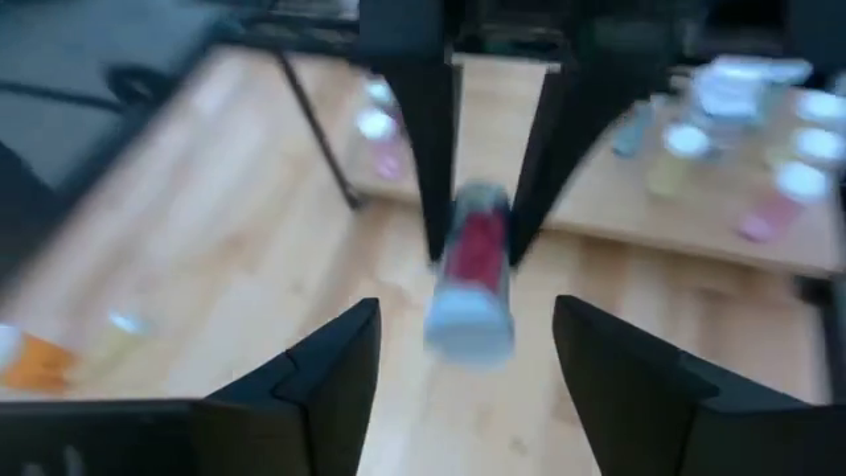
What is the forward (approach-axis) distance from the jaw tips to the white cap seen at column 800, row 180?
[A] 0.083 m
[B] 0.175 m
B
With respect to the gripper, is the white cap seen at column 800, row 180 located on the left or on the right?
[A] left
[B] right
B
